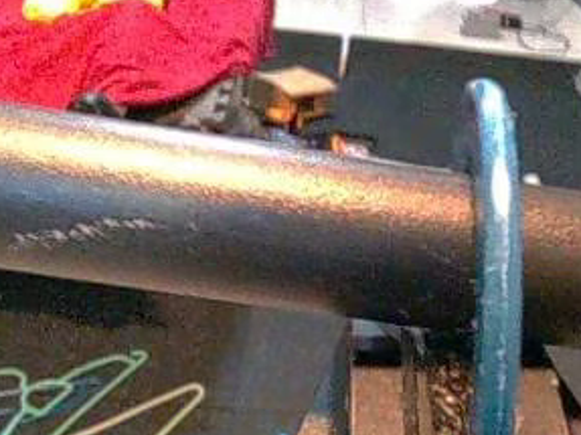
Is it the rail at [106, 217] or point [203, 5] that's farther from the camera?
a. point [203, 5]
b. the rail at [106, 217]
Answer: a
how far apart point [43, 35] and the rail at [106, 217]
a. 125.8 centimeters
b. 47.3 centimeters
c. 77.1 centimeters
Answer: a
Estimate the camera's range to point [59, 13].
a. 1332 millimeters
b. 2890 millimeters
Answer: a
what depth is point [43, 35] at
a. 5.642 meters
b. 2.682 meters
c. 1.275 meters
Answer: c
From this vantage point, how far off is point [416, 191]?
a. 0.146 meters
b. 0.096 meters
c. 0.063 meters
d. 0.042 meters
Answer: b
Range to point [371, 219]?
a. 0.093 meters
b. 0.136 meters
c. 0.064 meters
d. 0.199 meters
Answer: a
